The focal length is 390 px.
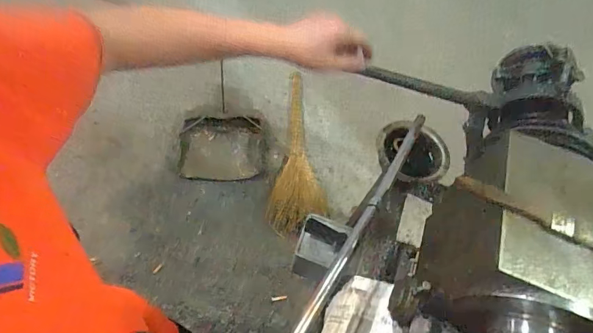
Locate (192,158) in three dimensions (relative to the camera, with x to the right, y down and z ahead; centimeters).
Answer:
(-40.3, -3.0, 151.1)

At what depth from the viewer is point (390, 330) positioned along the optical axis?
22.04 inches

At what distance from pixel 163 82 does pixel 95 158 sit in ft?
1.28

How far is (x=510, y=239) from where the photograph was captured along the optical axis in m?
0.37

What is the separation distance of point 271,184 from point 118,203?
0.56 meters

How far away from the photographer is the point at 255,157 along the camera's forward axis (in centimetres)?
157.9

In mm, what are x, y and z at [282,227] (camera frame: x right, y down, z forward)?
(-50, 225, 1429)

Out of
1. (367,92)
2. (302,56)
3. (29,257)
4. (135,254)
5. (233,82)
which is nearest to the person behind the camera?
(29,257)

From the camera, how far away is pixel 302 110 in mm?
1665

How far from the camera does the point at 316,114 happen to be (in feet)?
5.98

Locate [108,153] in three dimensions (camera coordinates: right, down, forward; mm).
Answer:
(-676, -45, 1406)

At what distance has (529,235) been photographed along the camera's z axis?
0.37 meters

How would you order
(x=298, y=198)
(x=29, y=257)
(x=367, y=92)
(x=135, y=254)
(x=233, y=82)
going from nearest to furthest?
(x=29, y=257) < (x=135, y=254) < (x=298, y=198) < (x=367, y=92) < (x=233, y=82)

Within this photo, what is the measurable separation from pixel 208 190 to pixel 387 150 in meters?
0.90

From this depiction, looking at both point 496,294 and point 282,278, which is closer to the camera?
point 496,294

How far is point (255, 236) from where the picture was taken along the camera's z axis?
1408 millimetres

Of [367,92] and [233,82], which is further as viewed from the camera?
[233,82]

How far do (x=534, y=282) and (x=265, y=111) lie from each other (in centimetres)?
143.0

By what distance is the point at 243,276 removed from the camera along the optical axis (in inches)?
52.49

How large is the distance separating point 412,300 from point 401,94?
4.028 feet

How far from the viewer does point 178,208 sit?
141.4 cm

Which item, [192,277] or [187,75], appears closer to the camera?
[192,277]

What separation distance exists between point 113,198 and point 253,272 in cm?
54.7
